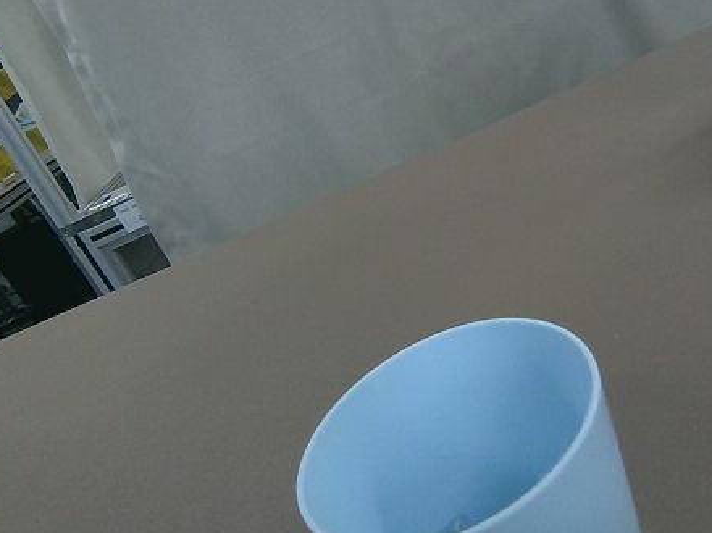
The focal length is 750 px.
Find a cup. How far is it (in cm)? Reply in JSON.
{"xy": [460, 459], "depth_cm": 22.0}
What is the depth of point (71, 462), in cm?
42.2
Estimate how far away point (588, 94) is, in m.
0.633
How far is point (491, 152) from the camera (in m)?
0.603
